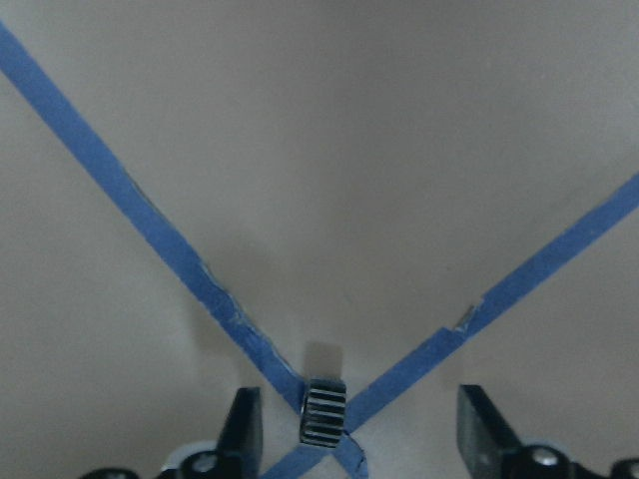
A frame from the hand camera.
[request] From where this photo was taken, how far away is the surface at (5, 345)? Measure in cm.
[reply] 15.4 cm
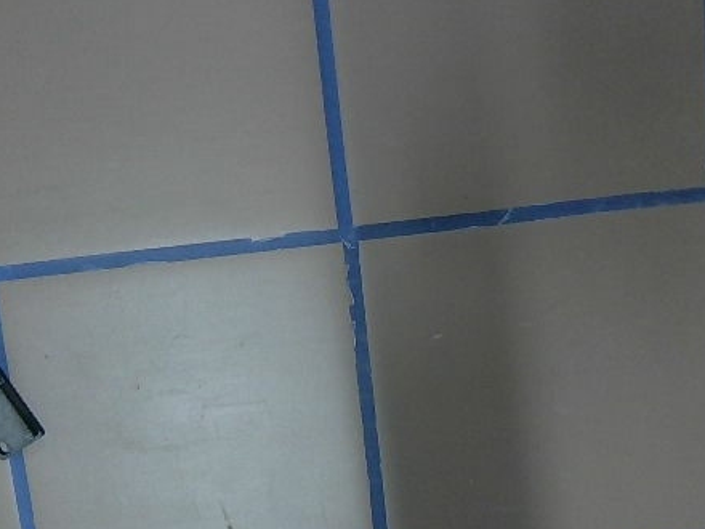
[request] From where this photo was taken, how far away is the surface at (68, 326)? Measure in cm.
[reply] 48.6 cm
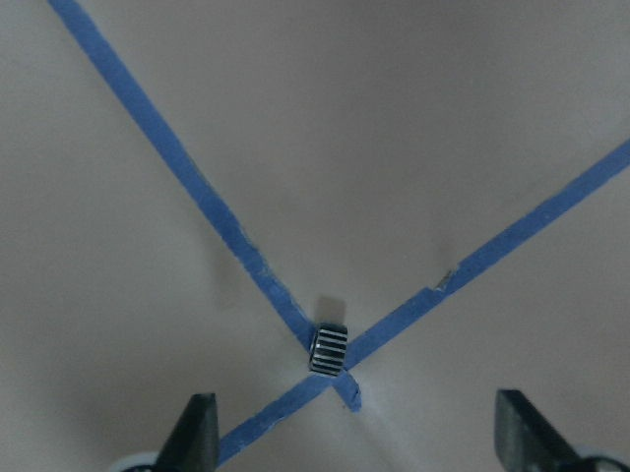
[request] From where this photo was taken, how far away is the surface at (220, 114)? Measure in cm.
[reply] 18.8 cm
